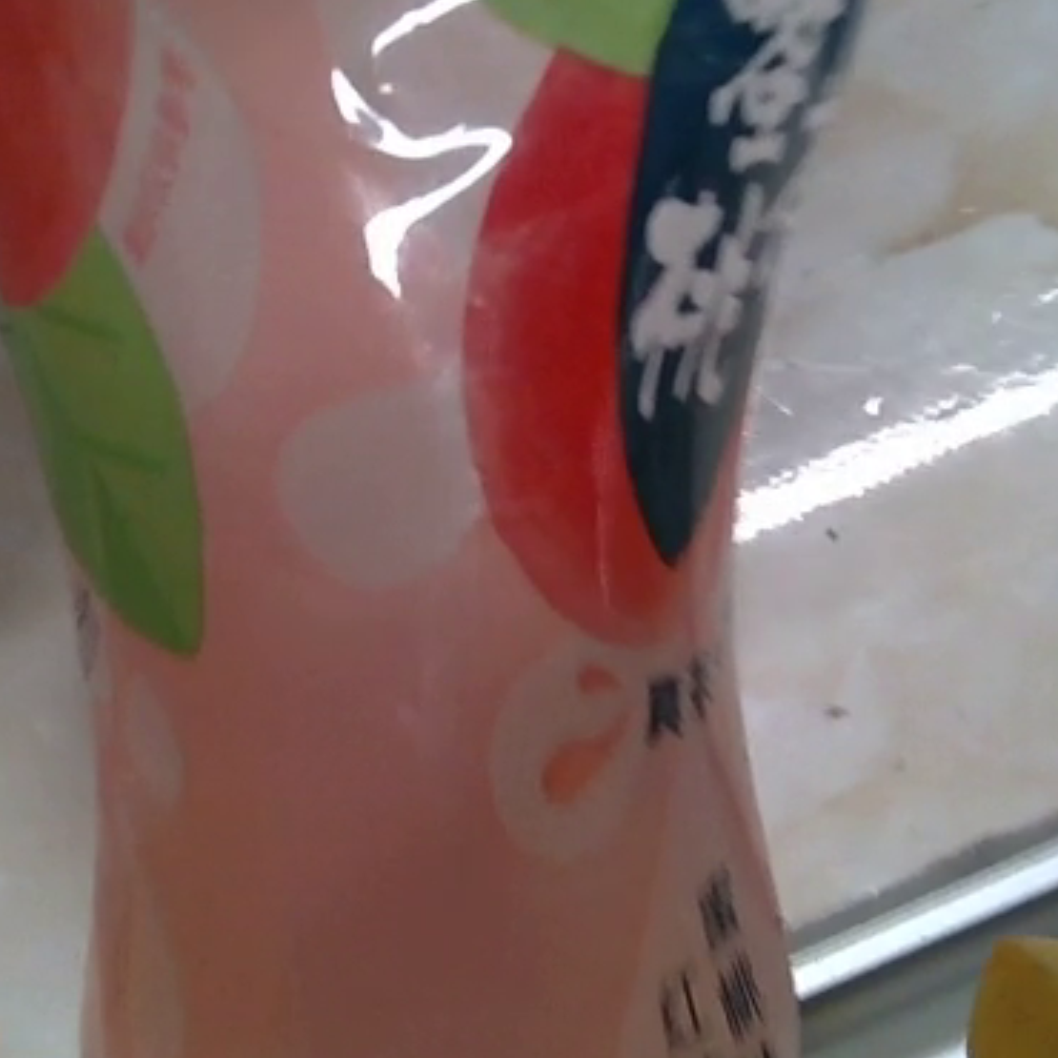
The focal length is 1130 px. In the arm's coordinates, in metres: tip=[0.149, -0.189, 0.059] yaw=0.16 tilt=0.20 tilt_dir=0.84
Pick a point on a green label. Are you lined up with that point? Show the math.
Green label: pixel (98, 384)
Going straight down, the gripper lands at: (479, 988)
Offset right in the picture ≈ -0.024 m
Offset up in the picture ≈ 0.052 m
Picture right, in the arm's axes = (cos(yaw), sin(yaw)) = (cos(0.16), sin(0.16)) = (0.987, 0.159)
Picture up, in the arm's axes = (-sin(yaw), cos(yaw)) = (-0.159, 0.987)
Move = offset right × picture right + offset up × picture up = -0.024 × (0.987, 0.159) + 0.052 × (-0.159, 0.987) = (-0.032, 0.048) m
Target = tip + move = (0.149, -0.189) + (-0.032, 0.048) = (0.117, -0.141) m
Length of the move = √((-0.032)² + 0.048²) = 0.058 m
Lined up (within 0.02 m)? 0.058 ≥ 0.02, so no
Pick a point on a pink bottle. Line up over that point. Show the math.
Pink bottle: pixel (378, 195)
Going straight down, the gripper lands at: (479, 988)
Offset right in the picture ≈ -0.008 m
Offset up in the picture ≈ 0.063 m
Picture right, in the arm's axes = (cos(yaw), sin(yaw)) = (cos(0.16), sin(0.16)) = (0.987, 0.159)
Picture up, in the arm's axes = (-sin(yaw), cos(yaw)) = (-0.159, 0.987)
Move = offset right × picture right + offset up × picture up = -0.008 × (0.987, 0.159) + 0.063 × (-0.159, 0.987) = (-0.018, 0.061) m
Target = tip + move = (0.149, -0.189) + (-0.018, 0.061) = (0.131, -0.128) m
Length of the move = √((-0.018)² + 0.061²) = 0.064 m
Lined up to begin with (within 0.02 m)? 0.064 ≥ 0.02, so no
